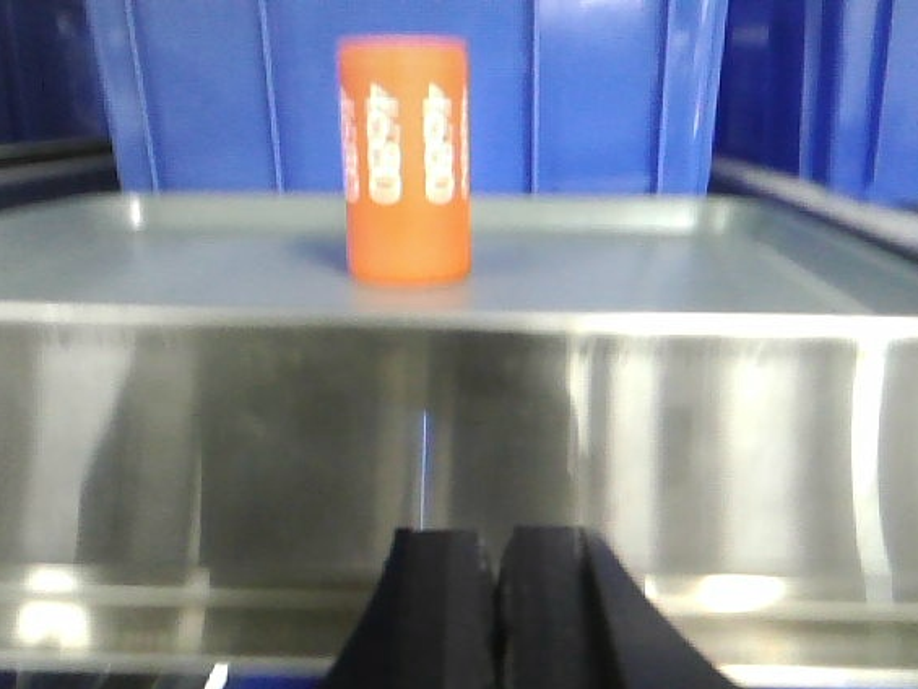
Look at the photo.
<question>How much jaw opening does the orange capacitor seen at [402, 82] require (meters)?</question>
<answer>0.043 m.</answer>
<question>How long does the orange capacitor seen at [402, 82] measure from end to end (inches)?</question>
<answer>3.2 in.</answer>
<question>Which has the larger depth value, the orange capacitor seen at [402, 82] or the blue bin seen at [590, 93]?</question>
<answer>The blue bin.</answer>
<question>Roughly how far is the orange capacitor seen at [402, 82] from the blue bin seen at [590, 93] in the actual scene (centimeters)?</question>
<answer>18.4 cm.</answer>
